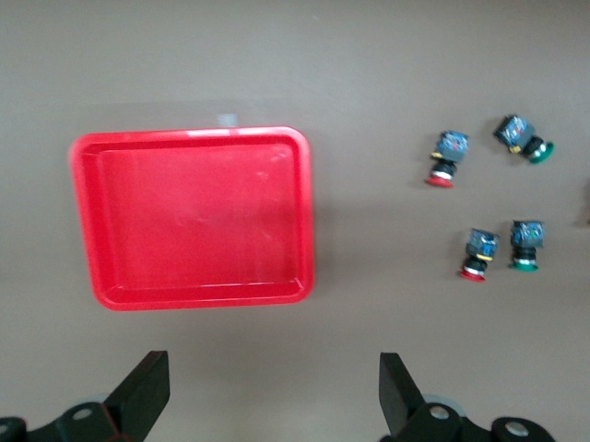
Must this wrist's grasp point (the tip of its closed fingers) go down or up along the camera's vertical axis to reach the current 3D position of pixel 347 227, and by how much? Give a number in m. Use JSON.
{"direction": "up", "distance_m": 0.058}

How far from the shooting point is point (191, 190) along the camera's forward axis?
0.531 metres

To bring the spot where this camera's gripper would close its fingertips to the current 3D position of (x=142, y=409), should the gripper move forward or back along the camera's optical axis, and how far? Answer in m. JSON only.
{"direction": "back", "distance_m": 0.039}

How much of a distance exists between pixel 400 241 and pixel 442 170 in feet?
0.407

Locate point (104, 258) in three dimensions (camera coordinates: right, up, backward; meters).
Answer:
(-0.291, -0.050, -0.535)

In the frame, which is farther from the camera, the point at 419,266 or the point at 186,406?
the point at 186,406

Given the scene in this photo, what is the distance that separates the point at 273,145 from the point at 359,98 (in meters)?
0.140

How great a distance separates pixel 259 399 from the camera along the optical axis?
611 millimetres

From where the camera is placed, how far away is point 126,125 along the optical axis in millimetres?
509

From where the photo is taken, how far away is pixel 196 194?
0.533 metres

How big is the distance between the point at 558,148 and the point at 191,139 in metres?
0.547

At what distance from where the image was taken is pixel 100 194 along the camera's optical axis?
0.526 metres

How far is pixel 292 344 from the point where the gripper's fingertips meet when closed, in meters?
0.449

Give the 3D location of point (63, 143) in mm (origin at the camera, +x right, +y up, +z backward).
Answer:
(-339, 118, -511)

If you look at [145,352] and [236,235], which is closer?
[236,235]

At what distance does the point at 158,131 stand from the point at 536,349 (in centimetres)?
71.4

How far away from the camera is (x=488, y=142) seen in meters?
0.536

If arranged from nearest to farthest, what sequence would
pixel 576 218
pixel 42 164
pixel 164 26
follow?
1. pixel 164 26
2. pixel 42 164
3. pixel 576 218

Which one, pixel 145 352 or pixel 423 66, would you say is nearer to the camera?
pixel 423 66

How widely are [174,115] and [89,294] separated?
0.311 m

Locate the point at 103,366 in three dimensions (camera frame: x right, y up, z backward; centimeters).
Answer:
(-32.2, -23.4, -58.7)

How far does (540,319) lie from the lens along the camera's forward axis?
23.60 inches

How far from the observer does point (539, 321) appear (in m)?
0.601

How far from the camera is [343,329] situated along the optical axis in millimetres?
589

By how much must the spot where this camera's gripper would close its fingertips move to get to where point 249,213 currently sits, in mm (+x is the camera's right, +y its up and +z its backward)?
(-63, 80, -378)

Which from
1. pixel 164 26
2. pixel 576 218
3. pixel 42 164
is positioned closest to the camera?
pixel 164 26

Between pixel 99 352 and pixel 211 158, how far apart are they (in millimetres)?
370
